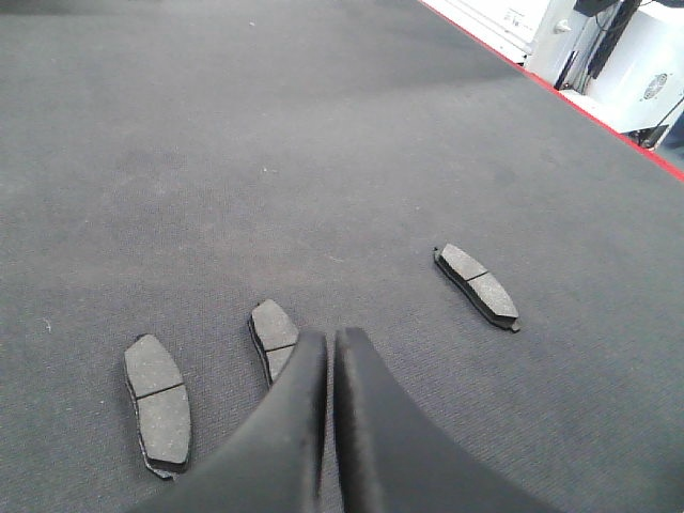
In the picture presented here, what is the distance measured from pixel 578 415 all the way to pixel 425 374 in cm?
12.9

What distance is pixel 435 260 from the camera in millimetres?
535

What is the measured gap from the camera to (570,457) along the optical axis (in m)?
0.403

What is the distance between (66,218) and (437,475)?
0.485 meters

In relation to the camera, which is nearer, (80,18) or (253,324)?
(253,324)

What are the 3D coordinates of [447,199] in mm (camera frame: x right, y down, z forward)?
(141, -41, 626)

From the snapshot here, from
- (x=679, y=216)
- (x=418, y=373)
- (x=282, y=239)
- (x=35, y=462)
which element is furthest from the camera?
(x=679, y=216)

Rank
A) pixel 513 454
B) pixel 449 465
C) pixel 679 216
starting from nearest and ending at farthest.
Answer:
pixel 449 465, pixel 513 454, pixel 679 216

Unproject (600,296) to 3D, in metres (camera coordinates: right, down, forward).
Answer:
(0.283, 0.065, 0.552)

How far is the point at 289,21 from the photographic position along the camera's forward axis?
3.085 feet

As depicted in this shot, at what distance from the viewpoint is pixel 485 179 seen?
67.8 centimetres

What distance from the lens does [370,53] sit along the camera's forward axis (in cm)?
91.0

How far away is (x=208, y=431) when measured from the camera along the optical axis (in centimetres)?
36.1

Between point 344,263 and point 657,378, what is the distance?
0.993ft

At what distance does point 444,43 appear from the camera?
1.017 m

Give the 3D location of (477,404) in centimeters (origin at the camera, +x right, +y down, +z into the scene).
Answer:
(11.8, 13.6, 42.1)

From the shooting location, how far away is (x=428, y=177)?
65.2 cm

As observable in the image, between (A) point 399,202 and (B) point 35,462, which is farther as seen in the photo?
(A) point 399,202

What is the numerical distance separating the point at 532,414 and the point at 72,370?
0.351 meters

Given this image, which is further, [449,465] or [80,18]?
[80,18]

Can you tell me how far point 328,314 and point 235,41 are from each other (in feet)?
1.814

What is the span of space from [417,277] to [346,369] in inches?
16.58

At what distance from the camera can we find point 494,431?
40.7 centimetres
